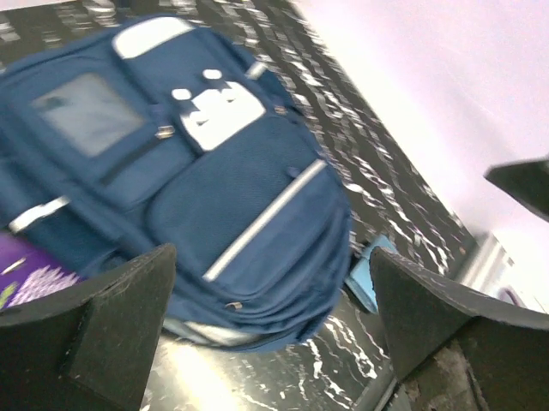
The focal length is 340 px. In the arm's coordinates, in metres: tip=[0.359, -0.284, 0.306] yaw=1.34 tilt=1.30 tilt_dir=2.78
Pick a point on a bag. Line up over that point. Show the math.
Bag: at (149, 134)
Spot straight below the gripper: (164, 312)
Gap right in the picture ≈ -0.053 m
Gap up in the picture ≈ 0.182 m
Picture right, in the arm's axes = (cos(yaw), sin(yaw)) = (cos(1.34), sin(1.34)) = (0.229, 0.973)
Picture up, in the arm's axes = (-sin(yaw), cos(yaw)) = (-0.973, 0.229)
Move = gap right × picture right + gap up × picture up = -0.053 × (0.229, 0.973) + 0.182 × (-0.973, 0.229) = (-0.189, -0.010) m
Target = tip + move = (0.359, -0.284) + (-0.189, -0.010) = (0.170, -0.294) m
Length of the move = √((-0.189)² + (-0.010)²) = 0.189 m
Lined up already (within 0.02 m)? 0.189 ≥ 0.02, so no
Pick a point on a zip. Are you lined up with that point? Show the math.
Zip: at (311, 171)
Spot straight below the gripper: (164, 312)
Gap right in the picture ≈ 0.153 m
Gap up in the picture ≈ 0.181 m
Picture right, in the arm's axes = (cos(yaw), sin(yaw)) = (cos(1.34), sin(1.34)) = (0.229, 0.973)
Picture up, in the arm's axes = (-sin(yaw), cos(yaw)) = (-0.973, 0.229)
Move = gap right × picture right + gap up × picture up = 0.153 × (0.229, 0.973) + 0.181 × (-0.973, 0.229) = (-0.141, 0.190) m
Target = tip + move = (0.359, -0.284) + (-0.141, 0.190) = (0.218, -0.094) m
Length of the move = √((-0.141)² + 0.190²) = 0.237 m
Lined up (within 0.02 m)? 0.237 ≥ 0.02, so no
